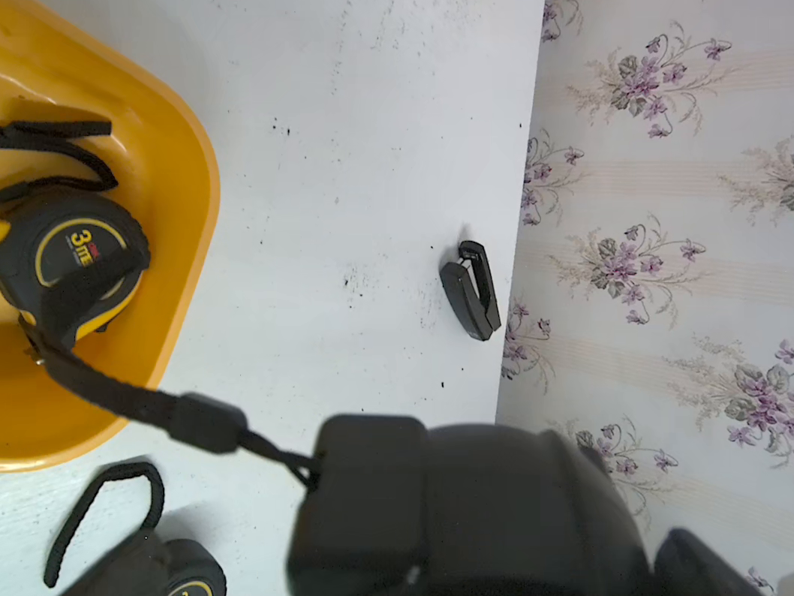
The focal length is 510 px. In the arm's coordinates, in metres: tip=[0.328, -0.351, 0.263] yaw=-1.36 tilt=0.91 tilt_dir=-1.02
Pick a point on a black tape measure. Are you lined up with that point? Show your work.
Black tape measure: pixel (47, 227)
Going straight down, the gripper lands at: (412, 555)
Error right in the image ~ 0.007 m (as if seen from straight overhead; perspective puts the point's pixel left of the landing spot)
Error up in the image ~ 0.041 m
Image right, in the arm's axes = (cos(yaw), sin(yaw)) = (cos(-1.36), sin(-1.36)) = (0.209, -0.978)
Image up, in the arm's axes = (-sin(yaw), cos(yaw)) = (0.978, 0.209)
Move = error right * image right + error up * image up = 0.007 * (0.209, -0.978) + 0.041 * (0.978, 0.209) = (0.042, 0.002) m
Goal = tip + move = (0.328, -0.351) + (0.042, 0.002) = (0.370, -0.349) m
Distance to move = sqrt(0.042**2 + 0.002**2) = 0.042 m
Lined up (within 0.02 m)? 0.042 >= 0.02, so no
